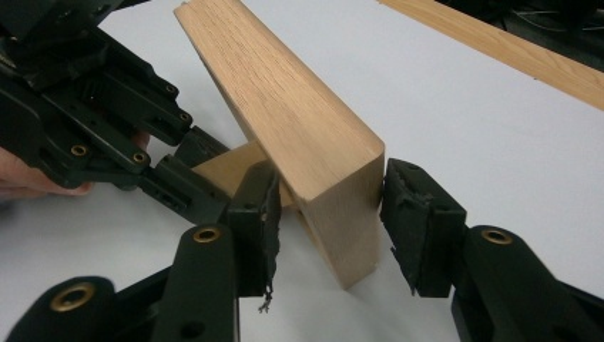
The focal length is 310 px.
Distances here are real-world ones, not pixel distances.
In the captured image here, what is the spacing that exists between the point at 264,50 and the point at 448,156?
17.5 centimetres

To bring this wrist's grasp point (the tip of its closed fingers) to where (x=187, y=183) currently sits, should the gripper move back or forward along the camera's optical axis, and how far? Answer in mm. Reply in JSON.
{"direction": "forward", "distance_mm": 33}

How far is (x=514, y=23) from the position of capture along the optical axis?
150.8 centimetres

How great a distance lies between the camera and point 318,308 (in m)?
0.173

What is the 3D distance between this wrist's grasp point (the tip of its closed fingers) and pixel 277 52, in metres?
0.055

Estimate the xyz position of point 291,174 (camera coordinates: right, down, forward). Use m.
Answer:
(-0.003, 0.001, 0.082)

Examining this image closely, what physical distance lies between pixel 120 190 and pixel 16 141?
0.102 metres

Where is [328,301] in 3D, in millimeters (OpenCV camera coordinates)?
(15, 74, 175)

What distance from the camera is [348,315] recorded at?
0.557 ft

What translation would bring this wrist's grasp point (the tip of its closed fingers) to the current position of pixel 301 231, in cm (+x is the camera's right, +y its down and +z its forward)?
(-0.9, 3.3, 8.9)

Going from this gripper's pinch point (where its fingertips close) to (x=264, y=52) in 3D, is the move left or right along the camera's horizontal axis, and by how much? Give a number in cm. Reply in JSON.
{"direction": "left", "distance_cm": 2.3}

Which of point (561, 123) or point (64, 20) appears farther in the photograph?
point (561, 123)

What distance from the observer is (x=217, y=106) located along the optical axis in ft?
0.911

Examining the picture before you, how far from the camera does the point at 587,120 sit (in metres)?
0.255

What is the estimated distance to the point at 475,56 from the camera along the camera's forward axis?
1.031 feet

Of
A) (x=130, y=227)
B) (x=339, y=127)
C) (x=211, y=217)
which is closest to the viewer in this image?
(x=339, y=127)

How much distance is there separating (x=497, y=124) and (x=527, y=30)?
1649 millimetres

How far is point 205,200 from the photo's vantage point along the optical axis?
14.8cm

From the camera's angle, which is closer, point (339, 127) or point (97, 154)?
point (339, 127)

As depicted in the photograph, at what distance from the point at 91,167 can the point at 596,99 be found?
418 mm

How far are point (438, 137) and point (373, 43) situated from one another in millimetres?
143

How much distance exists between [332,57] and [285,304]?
24.3cm

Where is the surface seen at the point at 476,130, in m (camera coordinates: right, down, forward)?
(0.143, -0.033, 0.251)

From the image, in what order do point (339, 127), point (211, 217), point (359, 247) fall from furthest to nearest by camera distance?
point (211, 217) > point (359, 247) > point (339, 127)

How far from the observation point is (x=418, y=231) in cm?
7.5

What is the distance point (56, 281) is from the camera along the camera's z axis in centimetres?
18.5
